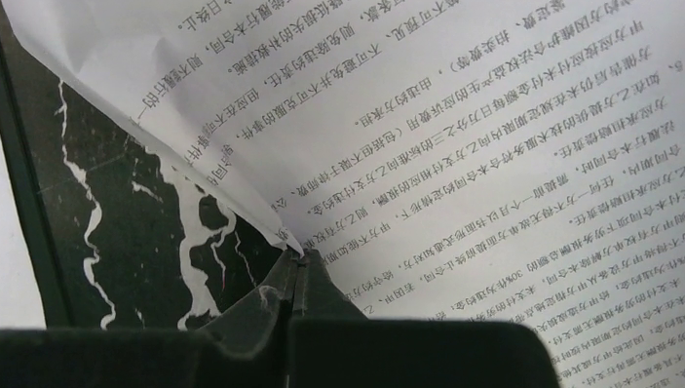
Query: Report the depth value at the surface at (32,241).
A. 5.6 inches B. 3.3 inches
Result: A
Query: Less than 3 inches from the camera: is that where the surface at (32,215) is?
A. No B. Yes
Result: A
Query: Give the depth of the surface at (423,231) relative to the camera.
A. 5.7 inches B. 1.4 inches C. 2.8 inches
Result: A
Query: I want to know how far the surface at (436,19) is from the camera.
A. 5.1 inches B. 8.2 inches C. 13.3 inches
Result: A
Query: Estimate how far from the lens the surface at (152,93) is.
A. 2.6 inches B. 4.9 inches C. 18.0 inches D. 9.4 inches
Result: B
